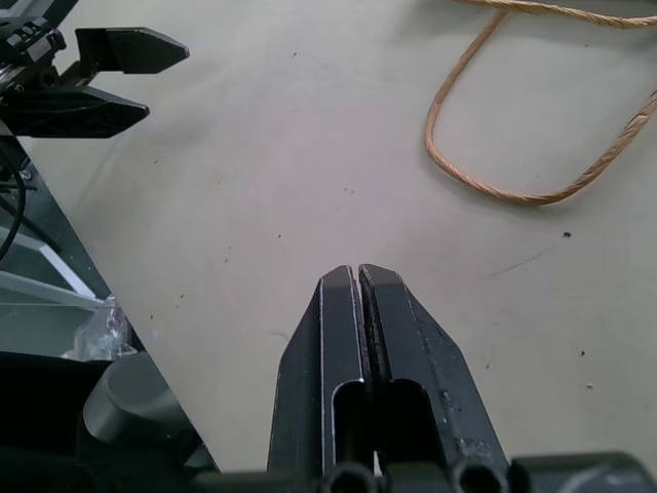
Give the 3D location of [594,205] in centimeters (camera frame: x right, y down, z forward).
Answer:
(8.8, -1.3, 12.9)

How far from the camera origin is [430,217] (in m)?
0.16

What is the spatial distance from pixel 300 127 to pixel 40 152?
30.1cm

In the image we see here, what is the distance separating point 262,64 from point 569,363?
23.7 centimetres

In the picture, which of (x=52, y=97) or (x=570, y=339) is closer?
(x=570, y=339)

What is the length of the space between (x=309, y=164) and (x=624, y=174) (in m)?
0.13

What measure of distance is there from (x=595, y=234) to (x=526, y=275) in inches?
0.95

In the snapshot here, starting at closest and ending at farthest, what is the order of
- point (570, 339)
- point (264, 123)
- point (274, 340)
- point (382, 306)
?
point (382, 306), point (570, 339), point (274, 340), point (264, 123)

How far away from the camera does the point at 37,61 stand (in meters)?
0.23

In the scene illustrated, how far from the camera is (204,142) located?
0.841 ft

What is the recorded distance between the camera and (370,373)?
6.6 centimetres

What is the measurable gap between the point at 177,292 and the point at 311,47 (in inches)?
6.40

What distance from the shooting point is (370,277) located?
86 mm

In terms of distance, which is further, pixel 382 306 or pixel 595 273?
pixel 595 273

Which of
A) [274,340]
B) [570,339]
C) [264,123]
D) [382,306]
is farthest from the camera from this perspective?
[264,123]

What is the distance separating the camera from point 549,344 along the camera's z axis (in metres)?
0.12

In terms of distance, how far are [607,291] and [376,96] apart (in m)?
0.13

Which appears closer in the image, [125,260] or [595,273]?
[595,273]

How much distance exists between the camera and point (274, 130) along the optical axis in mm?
227

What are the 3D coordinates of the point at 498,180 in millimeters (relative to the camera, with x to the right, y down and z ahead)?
(65, -25, 149)

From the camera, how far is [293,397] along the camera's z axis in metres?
0.06

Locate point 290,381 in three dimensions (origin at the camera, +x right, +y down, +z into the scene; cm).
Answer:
(-0.5, 2.2, 6.7)

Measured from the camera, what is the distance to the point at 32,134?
0.789 ft
